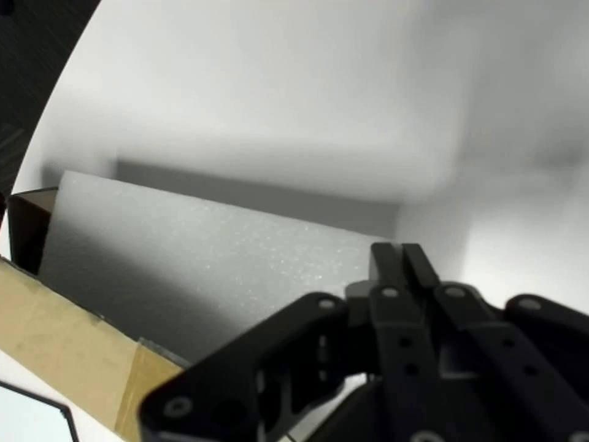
- the surface at (210, 211) depth from viewpoint (m): 0.260
- closest to lens, the surface at (173, 173) or the surface at (284, 393): surface at (284, 393)
- the flat white sheet at (204, 264) z-depth (m): 0.259
- distance camera to the surface at (338, 64) (m): 0.217
- the surface at (462, 127) observed depth (m): 0.195
- d(the surface at (284, 393), the flat white sheet at (204, 264)) (m): 0.161
- the surface at (297, 53) camera distance (m): 0.227
- the surface at (321, 178) observed depth (m): 0.239
